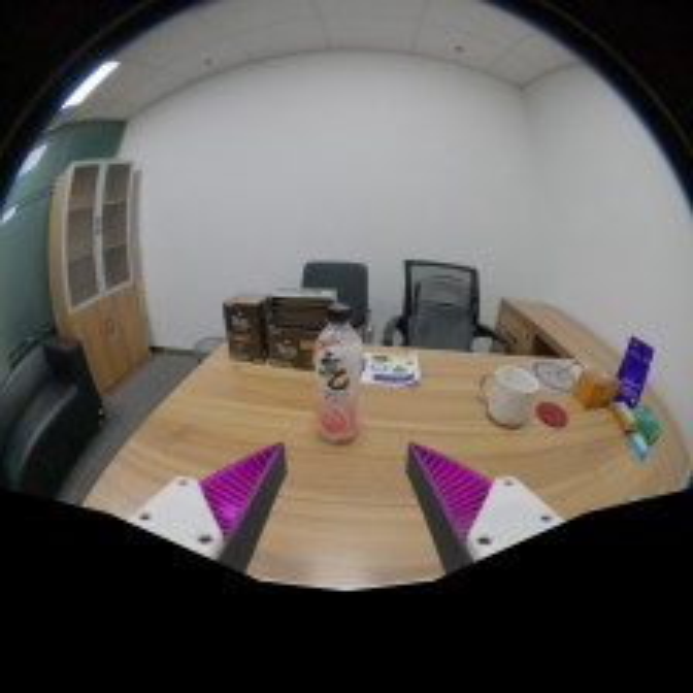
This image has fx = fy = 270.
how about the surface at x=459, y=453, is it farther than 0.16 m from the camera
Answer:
Yes
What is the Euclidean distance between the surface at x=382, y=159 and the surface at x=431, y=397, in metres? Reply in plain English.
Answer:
roughly 1.555 m
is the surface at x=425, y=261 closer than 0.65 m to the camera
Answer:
No
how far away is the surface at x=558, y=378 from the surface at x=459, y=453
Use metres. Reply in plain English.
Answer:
That's roughly 0.455 m.
